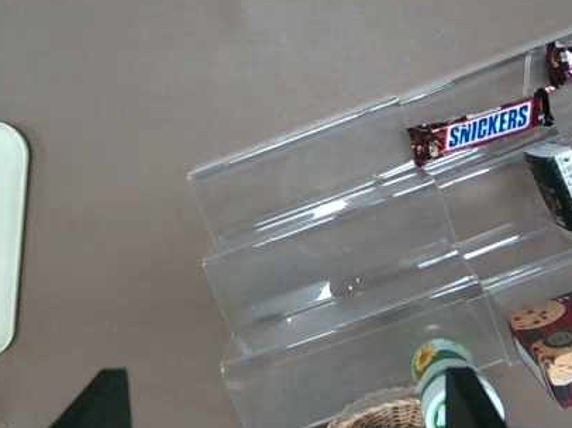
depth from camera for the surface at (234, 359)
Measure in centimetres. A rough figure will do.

Roughly 50 centimetres

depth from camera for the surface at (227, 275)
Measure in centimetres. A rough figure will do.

Roughly 55 centimetres

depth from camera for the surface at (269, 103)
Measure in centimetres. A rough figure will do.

Roughly 56 centimetres

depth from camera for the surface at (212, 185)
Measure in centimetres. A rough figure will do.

Roughly 58 centimetres

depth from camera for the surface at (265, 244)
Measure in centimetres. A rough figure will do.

Roughly 56 centimetres

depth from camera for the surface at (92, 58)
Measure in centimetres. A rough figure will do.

Roughly 57 centimetres

